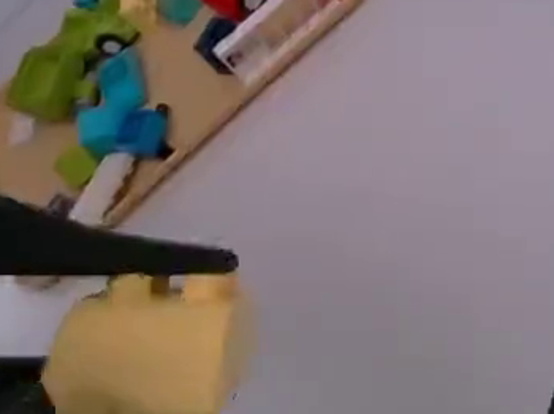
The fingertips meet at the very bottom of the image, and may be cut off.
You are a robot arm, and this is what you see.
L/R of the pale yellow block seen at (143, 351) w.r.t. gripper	Left.
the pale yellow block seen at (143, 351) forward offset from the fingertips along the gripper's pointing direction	14 mm.
